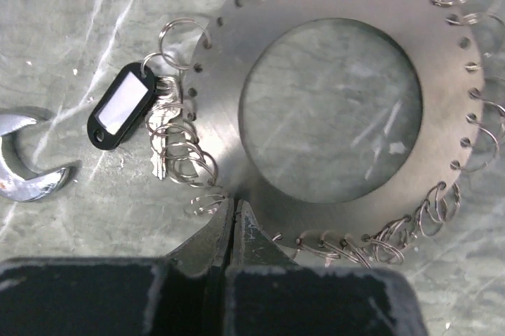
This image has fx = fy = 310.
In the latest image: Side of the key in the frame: left.
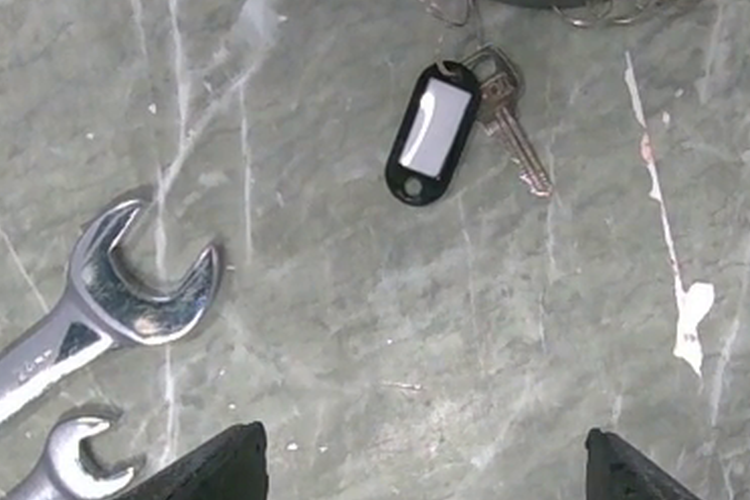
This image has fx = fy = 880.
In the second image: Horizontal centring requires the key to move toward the left.
